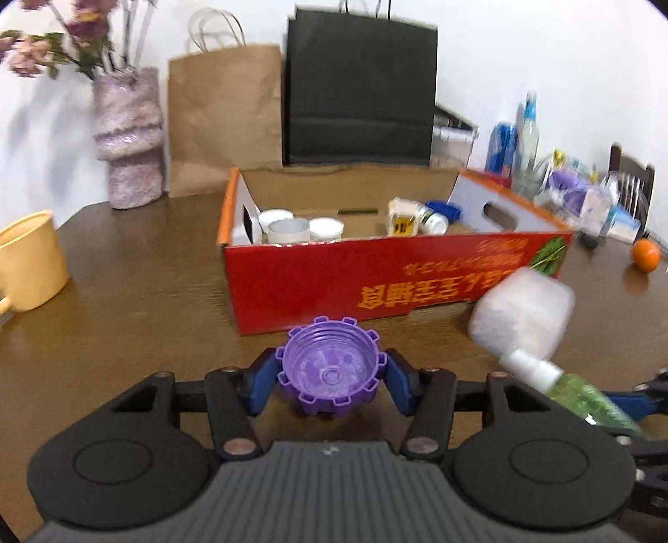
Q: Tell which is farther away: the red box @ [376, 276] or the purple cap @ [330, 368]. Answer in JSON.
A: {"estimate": "red box"}
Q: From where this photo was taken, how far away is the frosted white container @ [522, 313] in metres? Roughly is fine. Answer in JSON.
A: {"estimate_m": 0.18}
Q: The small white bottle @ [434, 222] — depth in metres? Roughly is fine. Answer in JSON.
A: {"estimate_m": 0.35}
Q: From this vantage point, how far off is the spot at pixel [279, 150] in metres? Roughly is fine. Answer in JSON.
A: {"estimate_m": 0.48}
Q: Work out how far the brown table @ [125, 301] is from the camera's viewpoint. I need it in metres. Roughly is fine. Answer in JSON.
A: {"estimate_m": 0.23}
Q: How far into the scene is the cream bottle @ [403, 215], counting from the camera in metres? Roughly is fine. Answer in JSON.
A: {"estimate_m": 0.33}
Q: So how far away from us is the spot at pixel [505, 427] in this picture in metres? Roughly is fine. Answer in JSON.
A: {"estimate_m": 0.06}
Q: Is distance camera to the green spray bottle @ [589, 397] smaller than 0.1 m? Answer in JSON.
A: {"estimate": false}
